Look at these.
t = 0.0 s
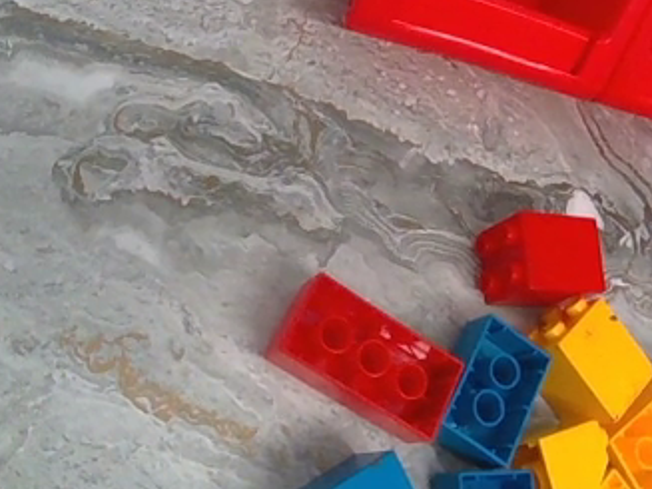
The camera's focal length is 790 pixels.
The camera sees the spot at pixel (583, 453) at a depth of 28 cm.
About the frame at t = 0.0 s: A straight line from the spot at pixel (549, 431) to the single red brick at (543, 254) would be 7 cm long.
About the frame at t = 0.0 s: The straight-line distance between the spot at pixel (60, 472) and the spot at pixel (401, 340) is 12 cm.
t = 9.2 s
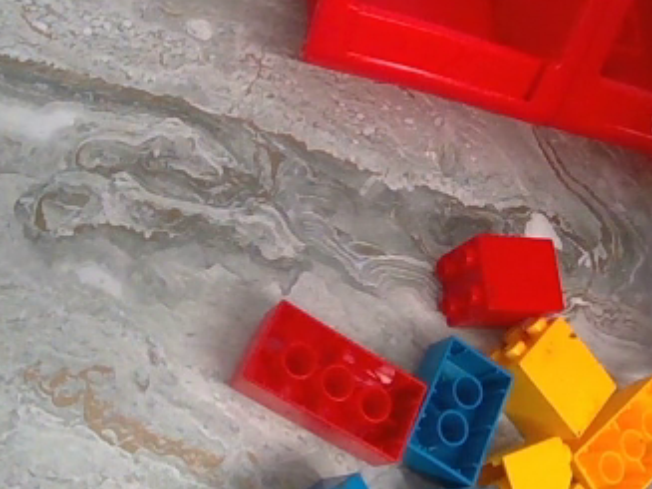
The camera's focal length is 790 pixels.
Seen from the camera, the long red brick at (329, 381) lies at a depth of 28 cm.
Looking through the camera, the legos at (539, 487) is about 29 cm away.
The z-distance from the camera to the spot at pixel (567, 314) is 36 cm.
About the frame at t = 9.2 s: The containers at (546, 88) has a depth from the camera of 34 cm.
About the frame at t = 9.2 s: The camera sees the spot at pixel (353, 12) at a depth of 31 cm.
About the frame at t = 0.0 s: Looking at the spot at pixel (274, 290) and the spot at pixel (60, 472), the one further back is the spot at pixel (274, 290).
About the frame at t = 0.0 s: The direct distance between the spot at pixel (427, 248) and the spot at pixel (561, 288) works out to 6 cm.
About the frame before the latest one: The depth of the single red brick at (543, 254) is 30 cm.
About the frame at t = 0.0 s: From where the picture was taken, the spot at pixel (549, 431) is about 29 cm away.
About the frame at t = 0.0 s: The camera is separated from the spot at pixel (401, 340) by 28 cm.
